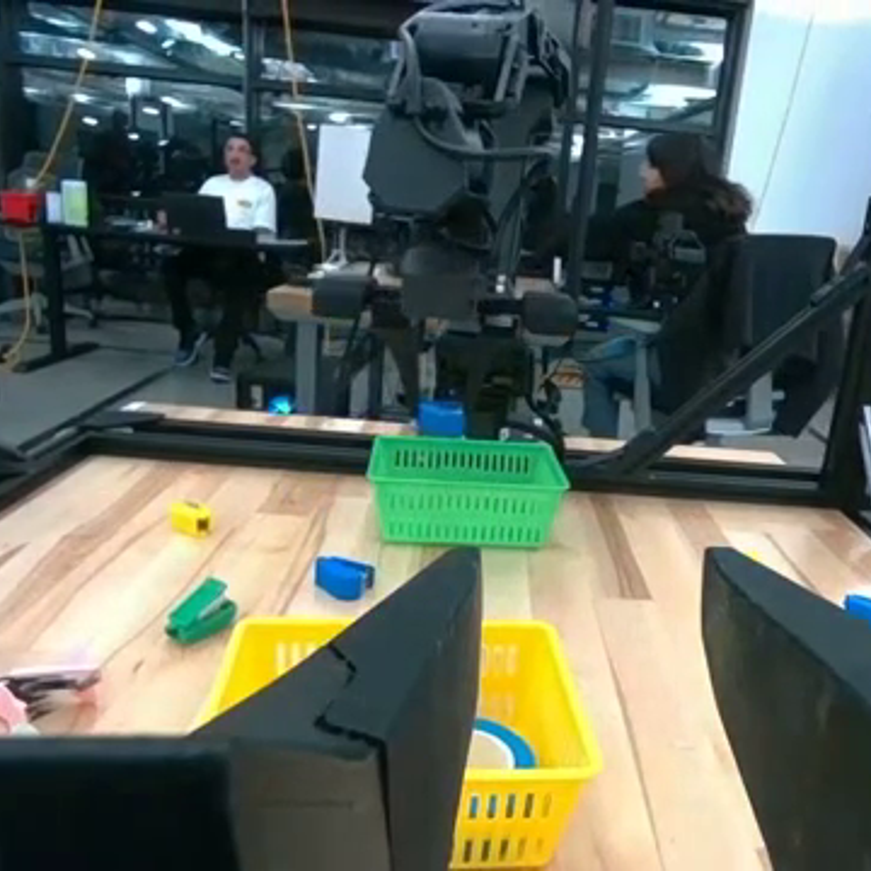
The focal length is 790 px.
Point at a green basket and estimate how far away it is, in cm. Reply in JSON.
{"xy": [463, 492], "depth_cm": 59.3}
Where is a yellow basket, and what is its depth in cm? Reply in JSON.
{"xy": [516, 802], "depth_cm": 29.4}
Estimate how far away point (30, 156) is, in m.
4.233
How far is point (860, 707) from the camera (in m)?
0.066
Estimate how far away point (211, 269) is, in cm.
397.1
